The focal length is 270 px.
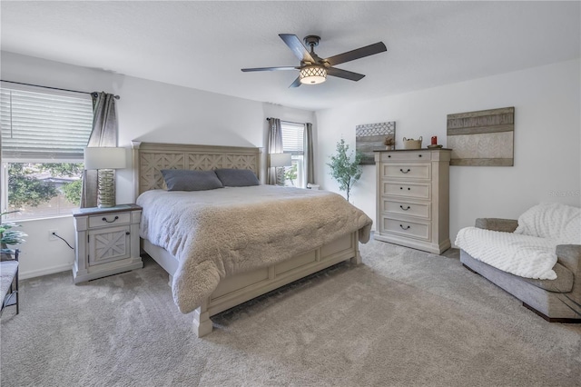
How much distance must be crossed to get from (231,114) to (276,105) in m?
1.04

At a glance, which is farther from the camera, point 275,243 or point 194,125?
point 194,125

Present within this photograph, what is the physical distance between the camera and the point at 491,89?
12.3 ft

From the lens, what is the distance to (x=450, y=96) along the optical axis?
412 centimetres

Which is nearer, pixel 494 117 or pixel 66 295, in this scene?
pixel 66 295

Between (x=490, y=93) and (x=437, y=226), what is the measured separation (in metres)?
1.98

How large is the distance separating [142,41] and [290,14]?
152 cm

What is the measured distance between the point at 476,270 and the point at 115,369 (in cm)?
350

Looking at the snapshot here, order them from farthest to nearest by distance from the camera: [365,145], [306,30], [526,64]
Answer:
[365,145] → [526,64] → [306,30]

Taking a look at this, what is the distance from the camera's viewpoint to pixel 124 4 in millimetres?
2064

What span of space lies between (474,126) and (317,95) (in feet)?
7.99

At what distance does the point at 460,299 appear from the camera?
2578 millimetres

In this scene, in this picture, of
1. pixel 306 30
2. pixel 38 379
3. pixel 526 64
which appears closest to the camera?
pixel 38 379

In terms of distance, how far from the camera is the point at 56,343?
1.94 m

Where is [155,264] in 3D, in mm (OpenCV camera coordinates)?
(-1722, 910, 3486)

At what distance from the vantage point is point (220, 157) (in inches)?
182

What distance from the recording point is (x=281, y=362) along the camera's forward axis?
70.2 inches

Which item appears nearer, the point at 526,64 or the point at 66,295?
the point at 66,295

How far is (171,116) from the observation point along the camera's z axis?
13.5 ft

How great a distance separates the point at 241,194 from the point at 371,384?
225cm

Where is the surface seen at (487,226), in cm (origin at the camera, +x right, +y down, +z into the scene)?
(239, 40, 330)

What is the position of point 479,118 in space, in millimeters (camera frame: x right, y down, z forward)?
(2673, -1058, 3855)

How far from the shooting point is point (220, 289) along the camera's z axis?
2.21 m
